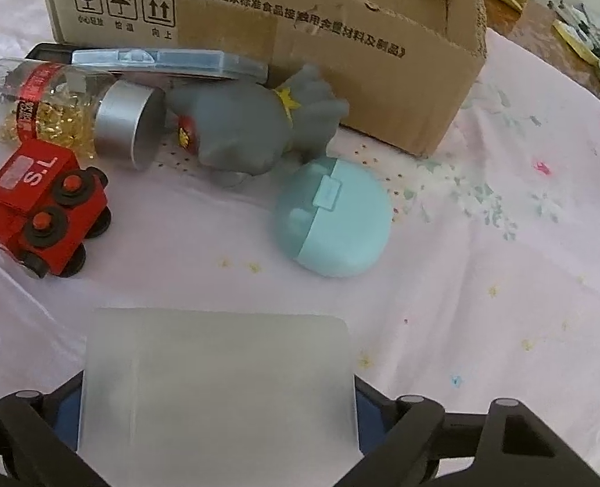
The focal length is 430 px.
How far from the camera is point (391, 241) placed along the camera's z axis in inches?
8.10

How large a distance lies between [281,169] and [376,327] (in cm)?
8.8

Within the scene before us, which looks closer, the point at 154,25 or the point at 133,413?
the point at 133,413

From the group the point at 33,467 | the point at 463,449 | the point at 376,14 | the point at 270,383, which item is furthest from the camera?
the point at 376,14

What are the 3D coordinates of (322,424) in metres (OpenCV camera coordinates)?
(0.007, 0.047, 0.106)

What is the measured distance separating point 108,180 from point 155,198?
0.026 meters

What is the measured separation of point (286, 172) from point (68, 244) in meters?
0.108

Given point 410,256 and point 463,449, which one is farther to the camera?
point 410,256

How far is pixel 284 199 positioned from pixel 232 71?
0.060 meters

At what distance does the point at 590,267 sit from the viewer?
235 millimetres

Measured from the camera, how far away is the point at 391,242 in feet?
0.675

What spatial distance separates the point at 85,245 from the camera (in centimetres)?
17.0

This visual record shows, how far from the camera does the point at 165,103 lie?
179mm

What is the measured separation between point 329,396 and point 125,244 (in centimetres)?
11.2

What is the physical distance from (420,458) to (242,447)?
0.159 feet

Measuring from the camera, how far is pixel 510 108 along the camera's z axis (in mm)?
297

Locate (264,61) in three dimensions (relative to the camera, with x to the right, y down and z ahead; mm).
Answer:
(-15, -94, 210)

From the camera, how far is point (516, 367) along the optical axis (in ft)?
0.616

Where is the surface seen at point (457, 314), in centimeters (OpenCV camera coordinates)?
(7.6, 3.2, 19.4)

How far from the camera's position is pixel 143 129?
170 millimetres

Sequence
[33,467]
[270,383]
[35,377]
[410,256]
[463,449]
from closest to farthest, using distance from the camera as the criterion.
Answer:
[33,467], [463,449], [270,383], [35,377], [410,256]

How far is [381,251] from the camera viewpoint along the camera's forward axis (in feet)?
0.608

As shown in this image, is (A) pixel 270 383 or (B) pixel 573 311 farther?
(B) pixel 573 311
